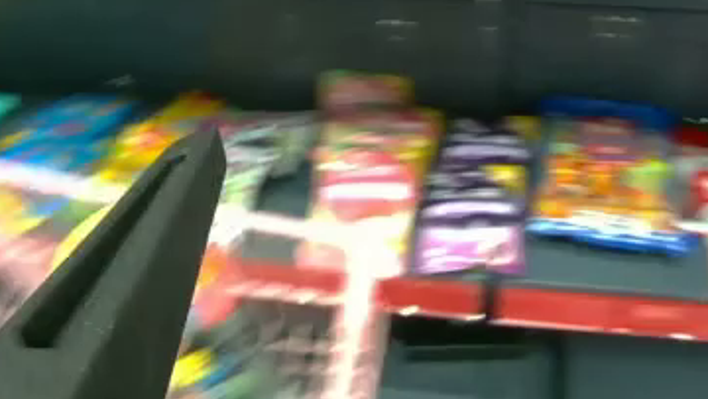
<question>Estimate the distance between the camera and the surface at x=150, y=81. A rough figure will do. Write numbers in words.</question>
<answer>Ninety-five centimetres</answer>
<question>Please give distance of the surface at x=457, y=134 from the surface at x=681, y=284. A rough figure will do. Write numbers in words.</question>
<answer>Thirty-three centimetres</answer>
<question>If you measured straight from the surface at x=565, y=313 to the surface at x=502, y=232 with a ruler, what would you get? A rough figure will do. Write numbers in words.</question>
<answer>Eleven centimetres</answer>
<question>Next: the surface at x=457, y=134 or the surface at x=681, y=284, which is closer to the camera?</question>
<answer>The surface at x=681, y=284</answer>
<question>Find the distance between the surface at x=150, y=81 and the surface at x=614, y=136. A rough figure will do. Write numbers in words.</question>
<answer>Sixty-five centimetres</answer>
<question>From where the camera stands, is the surface at x=295, y=122 or the surface at x=565, y=313 closer?</question>
<answer>The surface at x=565, y=313</answer>
<question>The surface at x=614, y=136 — depth? A rough figure will do. Write numbers in words.</question>
<answer>Seventy-six centimetres</answer>
<question>the surface at x=502, y=232 further than 200 centimetres from cam
True or false?</question>
<answer>False</answer>
